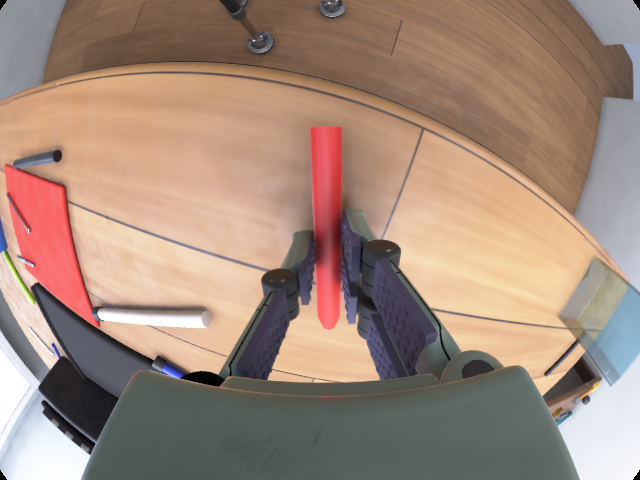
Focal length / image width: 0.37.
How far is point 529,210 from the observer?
14.5 centimetres

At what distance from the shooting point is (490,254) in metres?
0.164

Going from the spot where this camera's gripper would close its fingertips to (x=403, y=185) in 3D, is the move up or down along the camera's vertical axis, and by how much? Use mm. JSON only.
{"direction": "up", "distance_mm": 45}

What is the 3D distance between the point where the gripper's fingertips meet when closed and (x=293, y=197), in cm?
4.8

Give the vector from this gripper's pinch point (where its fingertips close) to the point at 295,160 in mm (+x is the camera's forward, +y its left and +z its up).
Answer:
(11, 20, 59)

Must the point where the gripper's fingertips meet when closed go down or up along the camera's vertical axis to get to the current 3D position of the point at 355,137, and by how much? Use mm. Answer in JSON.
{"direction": "up", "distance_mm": 72}

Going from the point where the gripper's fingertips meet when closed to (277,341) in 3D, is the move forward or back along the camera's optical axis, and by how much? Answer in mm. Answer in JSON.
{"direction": "back", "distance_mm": 50}

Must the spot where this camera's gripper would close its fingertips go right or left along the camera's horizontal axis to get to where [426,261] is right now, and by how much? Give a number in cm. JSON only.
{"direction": "right", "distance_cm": 7.6}

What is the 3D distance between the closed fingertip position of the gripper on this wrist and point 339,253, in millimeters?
8

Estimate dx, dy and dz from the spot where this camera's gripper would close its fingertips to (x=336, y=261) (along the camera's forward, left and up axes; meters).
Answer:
(0.005, -0.005, -0.003)

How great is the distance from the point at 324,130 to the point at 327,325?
122 mm

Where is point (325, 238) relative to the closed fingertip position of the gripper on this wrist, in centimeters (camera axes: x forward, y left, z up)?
(-0.3, 0.2, 1.0)

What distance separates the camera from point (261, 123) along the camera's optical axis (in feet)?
0.431

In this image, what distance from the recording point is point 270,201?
153 millimetres

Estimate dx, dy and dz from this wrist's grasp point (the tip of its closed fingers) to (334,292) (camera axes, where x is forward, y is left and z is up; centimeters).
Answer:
(1.3, -0.4, -2.3)

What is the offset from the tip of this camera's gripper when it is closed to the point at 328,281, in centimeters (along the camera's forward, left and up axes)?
(0.9, 0.0, -1.5)

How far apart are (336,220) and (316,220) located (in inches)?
0.42

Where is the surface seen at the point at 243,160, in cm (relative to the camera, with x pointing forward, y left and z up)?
(14.2, 4.9, 5.1)

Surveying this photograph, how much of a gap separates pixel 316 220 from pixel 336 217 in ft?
0.036

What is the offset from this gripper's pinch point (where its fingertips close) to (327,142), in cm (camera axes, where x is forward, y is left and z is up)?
(-2.4, 0.1, 5.6)
